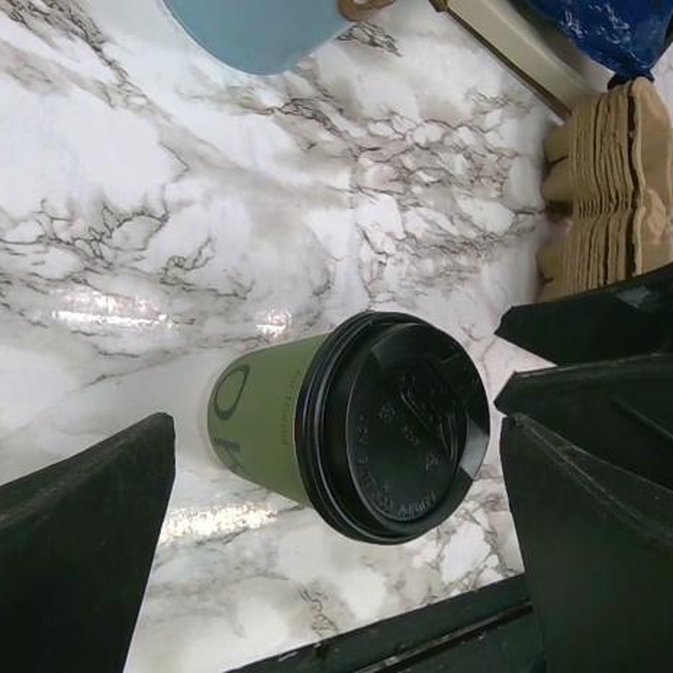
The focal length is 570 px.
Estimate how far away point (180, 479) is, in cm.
27.2
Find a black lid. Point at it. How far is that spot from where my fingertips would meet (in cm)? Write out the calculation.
Where the fingertips would meet: pixel (337, 426), depth ≈ 14.9 cm
Black lid: pixel (392, 409), depth ≈ 20.3 cm
Ahead = object depth - fingertip depth = 20.3 - 14.9 = 5.4 cm
Right of the fingertips ≈ 1.7 cm
Down from the fingertips ≈ 0.1 cm
Straight-line distance = sqrt(ahead^2 + right^2 + down^2) = sqrt(5.4^2 + 1.7^2 + 0.1^2) = 5.7 cm
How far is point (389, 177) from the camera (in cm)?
37.7
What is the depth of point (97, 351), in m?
0.25
